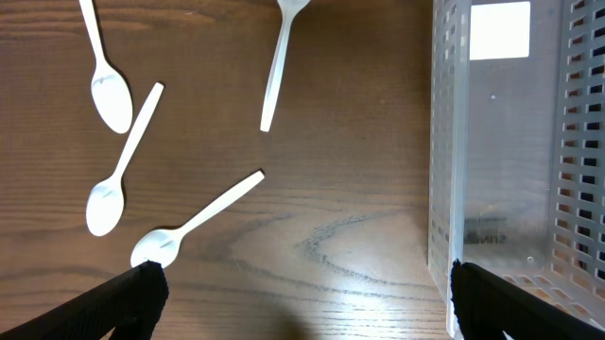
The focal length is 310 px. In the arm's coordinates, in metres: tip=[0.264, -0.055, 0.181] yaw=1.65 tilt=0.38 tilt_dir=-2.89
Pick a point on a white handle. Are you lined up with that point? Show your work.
White handle: at (139, 126)
Where the gripper would land: (317, 189)
Gap right in the picture ~ -0.173 m
Gap up in the picture ~ 0.058 m
Picture right, in the arm's axes = (cos(yaw), sin(yaw)) = (cos(1.65), sin(1.65)) = (-0.079, 0.997)
Picture up, in the arm's axes = (-sin(yaw), cos(yaw)) = (-0.997, -0.079)
Move = gap right * picture right + gap up * picture up = -0.173 * (-0.079, 0.997) + 0.058 * (-0.997, -0.079) = (-0.044, -0.177) m
Target = tip + move = (0.264, -0.055) + (-0.044, -0.177) = (0.220, -0.232) m
Distance to move = sqrt((-0.044)**2 + (-0.177)**2) = 0.182 m
Lined up (within 0.02 m)? 0.182 >= 0.02, so no
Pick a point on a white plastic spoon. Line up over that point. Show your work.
White plastic spoon: at (112, 98)
Where the gripper would land: (317, 189)
Gap right in the picture ~ -0.199 m
Gap up in the picture ~ 0.084 m
Picture right, in the arm's axes = (cos(yaw), sin(yaw)) = (cos(1.65), sin(1.65)) = (-0.079, 0.997)
Picture up, in the arm's axes = (-sin(yaw), cos(yaw)) = (-0.997, -0.079)
Move = gap right * picture right + gap up * picture up = -0.199 * (-0.079, 0.997) + 0.084 * (-0.997, -0.079) = (-0.068, -0.205) m
Target = tip + move = (0.264, -0.055) + (-0.068, -0.205) = (0.196, -0.260) m
Distance to move = sqrt((-0.068)**2 + (-0.205)**2) = 0.216 m
Lined up already (within 0.02 m)? 0.216 >= 0.02, so no
